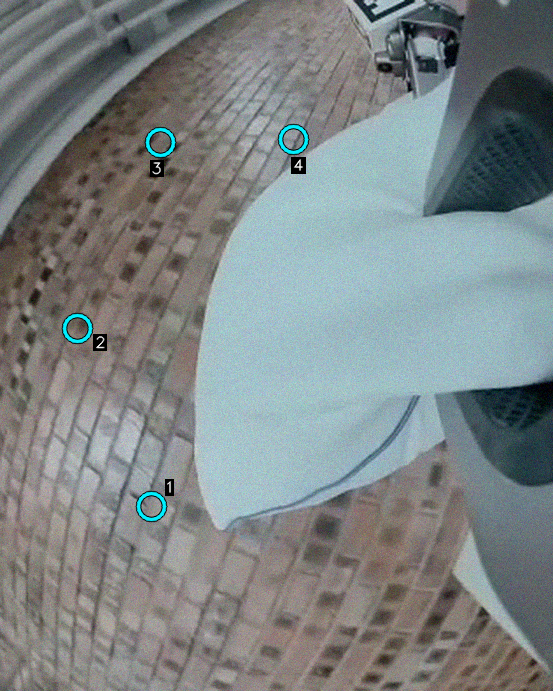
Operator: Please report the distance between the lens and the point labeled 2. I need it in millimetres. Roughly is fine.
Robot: The camera is 595 millimetres from the point labeled 2.
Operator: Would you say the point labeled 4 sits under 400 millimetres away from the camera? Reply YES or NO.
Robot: NO.
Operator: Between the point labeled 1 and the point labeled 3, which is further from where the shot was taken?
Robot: The point labeled 3, by depth.
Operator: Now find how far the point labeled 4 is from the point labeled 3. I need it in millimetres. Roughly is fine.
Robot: Close to 456 millimetres.
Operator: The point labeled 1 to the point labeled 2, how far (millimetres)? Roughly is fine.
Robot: Estimated: 444 millimetres.
